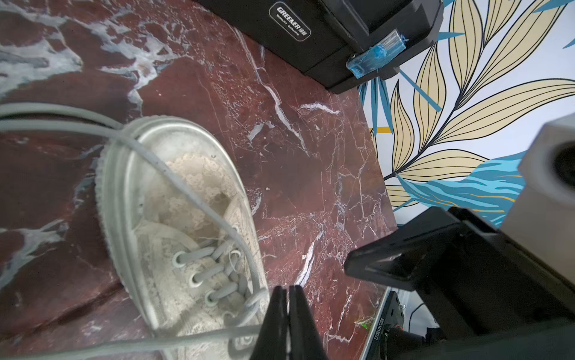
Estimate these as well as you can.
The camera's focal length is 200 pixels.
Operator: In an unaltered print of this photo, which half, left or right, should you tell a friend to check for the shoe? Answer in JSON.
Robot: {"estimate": "left"}
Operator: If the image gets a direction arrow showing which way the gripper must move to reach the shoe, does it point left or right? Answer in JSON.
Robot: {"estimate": "left"}
